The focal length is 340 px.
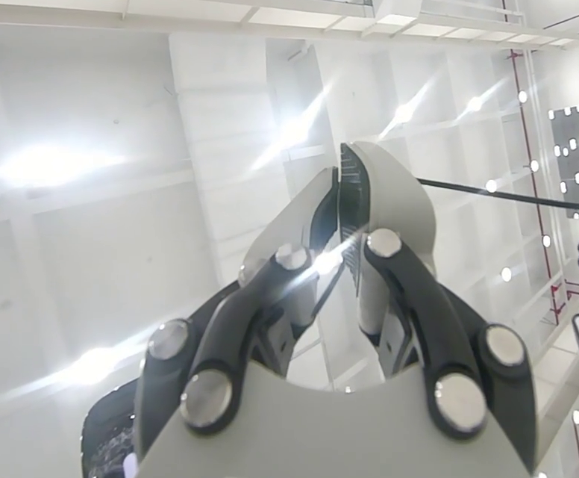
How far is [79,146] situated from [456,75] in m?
8.211

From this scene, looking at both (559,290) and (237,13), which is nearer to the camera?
(237,13)

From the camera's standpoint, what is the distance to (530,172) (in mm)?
8728

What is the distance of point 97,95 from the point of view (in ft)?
17.374

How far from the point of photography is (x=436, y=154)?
7.464m

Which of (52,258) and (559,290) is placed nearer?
(52,258)

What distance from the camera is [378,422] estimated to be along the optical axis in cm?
8.4

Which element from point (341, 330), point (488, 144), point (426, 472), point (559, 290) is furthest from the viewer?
point (559, 290)

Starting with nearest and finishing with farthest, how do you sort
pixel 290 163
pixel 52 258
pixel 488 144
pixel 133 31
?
pixel 133 31 → pixel 52 258 → pixel 290 163 → pixel 488 144

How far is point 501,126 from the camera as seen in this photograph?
821.1 cm

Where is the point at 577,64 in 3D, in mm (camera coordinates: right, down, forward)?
(8000, -4738, 7410)

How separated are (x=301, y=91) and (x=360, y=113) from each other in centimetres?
135.6

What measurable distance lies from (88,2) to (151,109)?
5.498 ft

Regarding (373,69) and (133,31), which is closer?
(133,31)

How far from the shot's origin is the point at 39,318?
5.643 m

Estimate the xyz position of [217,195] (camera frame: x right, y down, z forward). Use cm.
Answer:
(-125.1, -84.0, 615.6)

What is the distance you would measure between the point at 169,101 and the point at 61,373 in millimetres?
4320

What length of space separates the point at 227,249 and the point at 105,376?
8.066 ft

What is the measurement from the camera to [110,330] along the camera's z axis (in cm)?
601.5

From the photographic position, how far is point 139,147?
5668mm

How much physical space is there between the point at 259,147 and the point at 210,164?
943mm

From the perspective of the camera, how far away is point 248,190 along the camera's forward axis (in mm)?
6347

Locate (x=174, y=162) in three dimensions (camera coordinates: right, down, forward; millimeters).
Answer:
(-1946, -1371, 5903)
